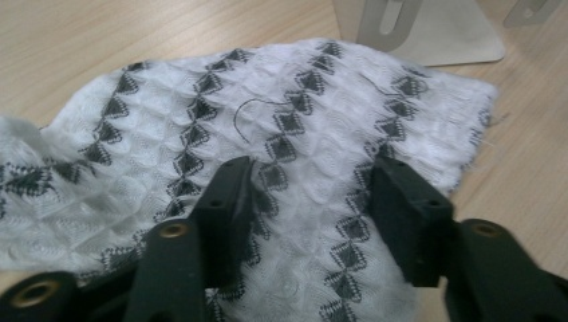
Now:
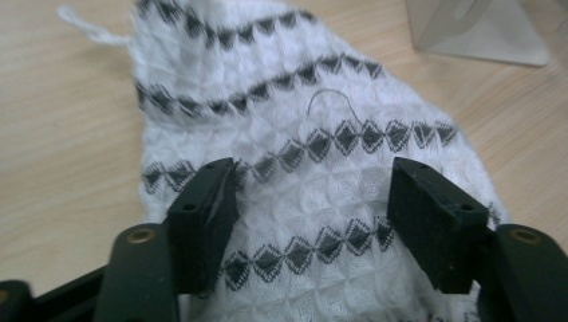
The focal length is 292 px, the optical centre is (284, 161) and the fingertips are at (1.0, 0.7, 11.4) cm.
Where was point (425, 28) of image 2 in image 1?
[356, 38]
